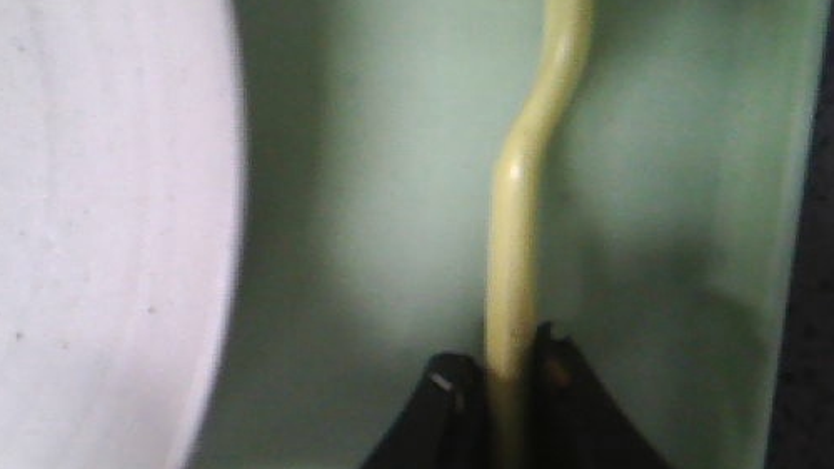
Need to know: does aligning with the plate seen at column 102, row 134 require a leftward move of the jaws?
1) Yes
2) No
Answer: 1)
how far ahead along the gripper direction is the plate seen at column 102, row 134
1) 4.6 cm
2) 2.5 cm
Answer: 2)
